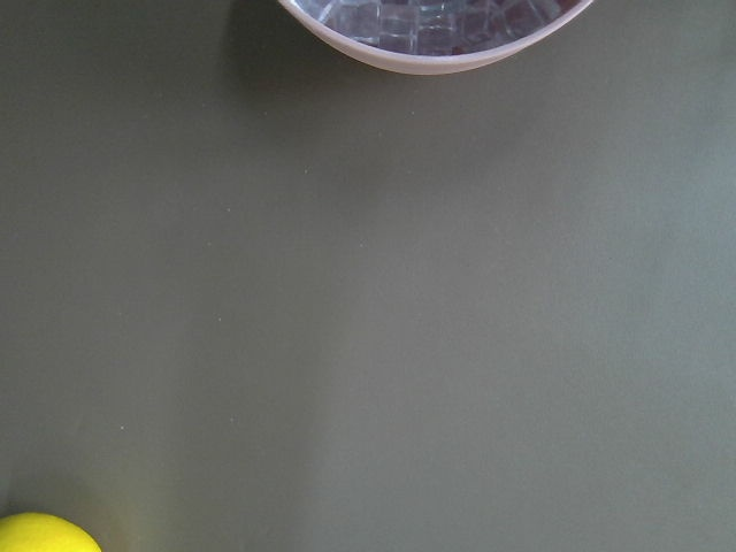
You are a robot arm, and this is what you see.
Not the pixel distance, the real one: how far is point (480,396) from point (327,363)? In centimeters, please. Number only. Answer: 10.0
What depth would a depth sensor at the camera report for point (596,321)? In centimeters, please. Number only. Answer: 33.6
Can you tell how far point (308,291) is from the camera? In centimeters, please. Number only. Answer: 33.9
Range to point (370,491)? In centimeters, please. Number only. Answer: 34.3
